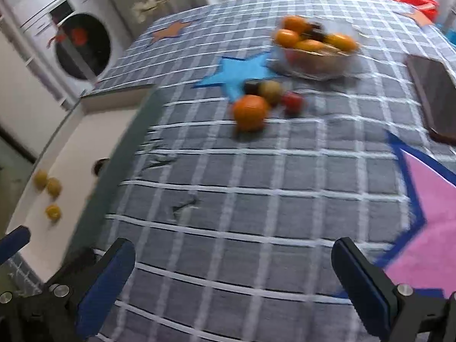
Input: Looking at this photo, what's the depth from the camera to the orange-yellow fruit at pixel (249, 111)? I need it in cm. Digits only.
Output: 22.4
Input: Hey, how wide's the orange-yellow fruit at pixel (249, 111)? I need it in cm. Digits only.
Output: 3.4
